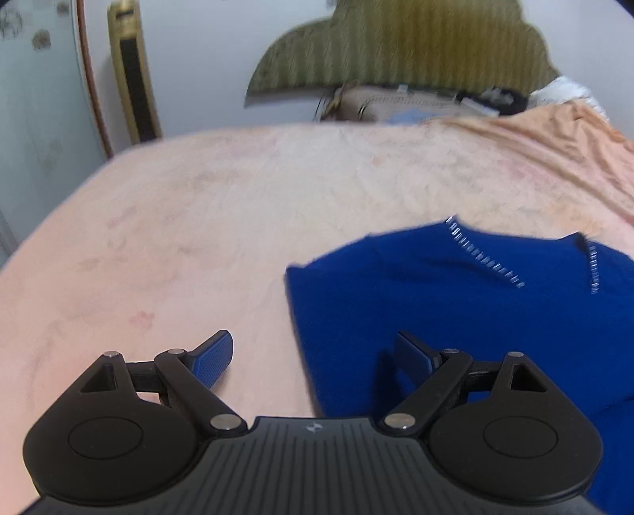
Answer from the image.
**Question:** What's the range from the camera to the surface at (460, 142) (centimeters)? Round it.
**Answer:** 47 cm.

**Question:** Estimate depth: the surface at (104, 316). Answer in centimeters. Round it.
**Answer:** 20 cm.

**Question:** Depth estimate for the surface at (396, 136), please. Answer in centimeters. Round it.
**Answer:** 49 cm.

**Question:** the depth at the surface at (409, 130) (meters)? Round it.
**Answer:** 0.52 m.

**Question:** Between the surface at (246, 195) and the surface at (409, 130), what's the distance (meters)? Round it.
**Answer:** 0.37 m.

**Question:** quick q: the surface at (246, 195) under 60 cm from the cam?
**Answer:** Yes.

